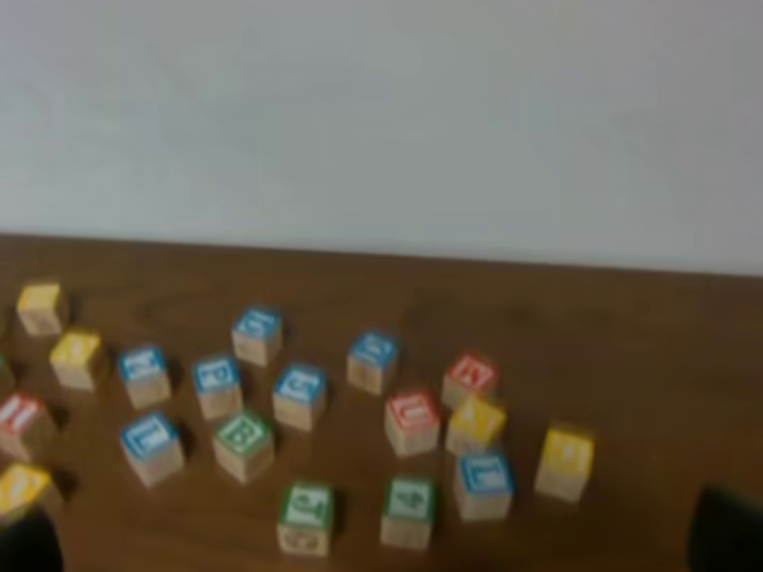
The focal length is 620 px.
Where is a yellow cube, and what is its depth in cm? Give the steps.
Pixel: (477, 419)
Edge pixels: (451, 417), (496, 439)
Size in pixels = sqrt((496 - 451)^2 + (439 - 417)^2) = 50 px
Real size ≈ 3.3 cm
Distance from the camera = focal length * real size / size in pixels = 620 * 3.3 / 50 = 40.9 cm
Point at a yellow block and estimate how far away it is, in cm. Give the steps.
Pixel: (566, 460)
Edge pixels: (543, 447), (592, 457)
Size in pixels = sqrt((592 - 543)^2 + (457 - 447)^2) = 50 px
Real size ≈ 3.2 cm
Distance from the camera = focal length * real size / size in pixels = 620 * 3.2 / 50 = 39.7 cm
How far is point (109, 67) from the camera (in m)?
0.526
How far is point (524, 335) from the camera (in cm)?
54.1
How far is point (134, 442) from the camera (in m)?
0.414
